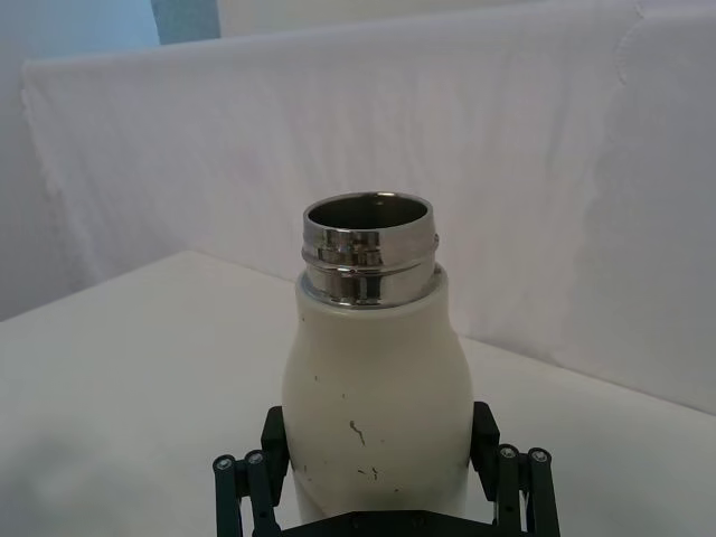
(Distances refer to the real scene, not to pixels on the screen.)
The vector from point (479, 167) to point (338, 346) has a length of 12.5 inches.
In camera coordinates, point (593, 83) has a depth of 12.7 inches.
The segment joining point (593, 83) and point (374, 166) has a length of 8.5 inches.
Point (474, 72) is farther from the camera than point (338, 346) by 9.5 inches.
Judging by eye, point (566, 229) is 14.8 inches from the camera.
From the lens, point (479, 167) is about 15.8 inches away.
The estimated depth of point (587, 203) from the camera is 14.1 inches.
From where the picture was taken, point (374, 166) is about 18.4 inches away.
